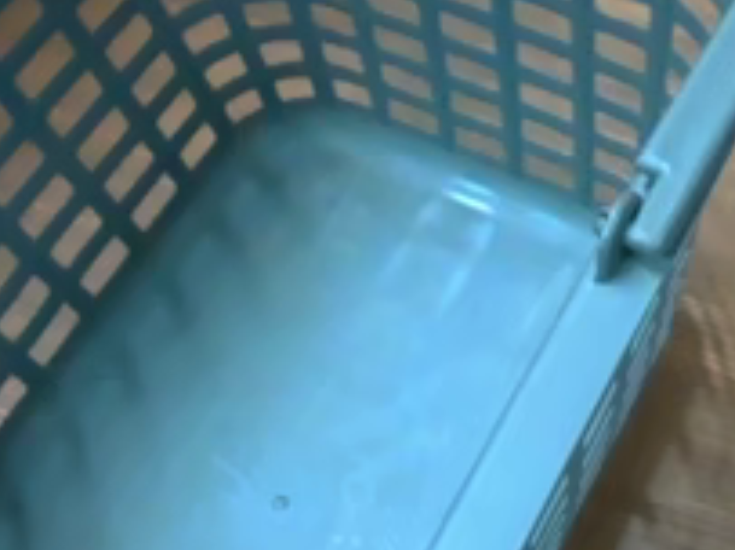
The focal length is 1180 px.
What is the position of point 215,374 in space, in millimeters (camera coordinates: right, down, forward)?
(-62, 44, 539)

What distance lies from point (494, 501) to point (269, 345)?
314 millimetres

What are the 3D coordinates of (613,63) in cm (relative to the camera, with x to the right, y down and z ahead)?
(9.3, -8.1, 44.4)

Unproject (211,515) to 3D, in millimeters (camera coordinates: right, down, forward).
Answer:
(-61, 100, 509)

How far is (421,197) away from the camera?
56.3 cm

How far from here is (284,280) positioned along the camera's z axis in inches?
21.84

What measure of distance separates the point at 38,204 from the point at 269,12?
0.124 m

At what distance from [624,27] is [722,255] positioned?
168 mm

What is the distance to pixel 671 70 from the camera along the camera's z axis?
425 mm

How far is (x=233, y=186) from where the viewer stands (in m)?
0.581

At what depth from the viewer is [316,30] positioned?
21.37 inches

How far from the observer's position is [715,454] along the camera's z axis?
503mm

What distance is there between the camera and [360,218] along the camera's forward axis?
563 millimetres

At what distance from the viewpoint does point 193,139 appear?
0.571 m

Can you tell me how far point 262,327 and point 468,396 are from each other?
9.8 cm

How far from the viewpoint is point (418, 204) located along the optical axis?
561 mm
